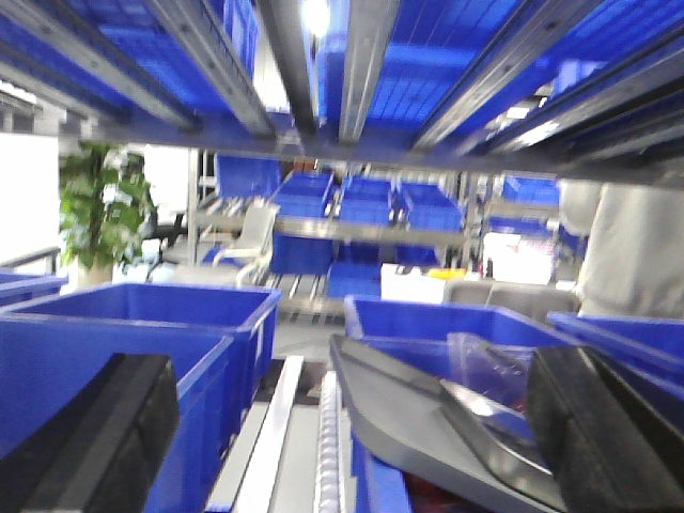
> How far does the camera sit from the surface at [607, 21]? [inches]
Somewhere near 19.3 in.
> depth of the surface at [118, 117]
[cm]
It's about 102.2 cm away.
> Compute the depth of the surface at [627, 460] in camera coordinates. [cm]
Roughly 9.1 cm.
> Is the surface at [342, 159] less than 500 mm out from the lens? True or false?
false
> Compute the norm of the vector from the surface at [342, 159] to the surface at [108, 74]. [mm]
Approximately 468 mm.
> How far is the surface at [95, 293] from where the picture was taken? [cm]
I'd say 101.2 cm.
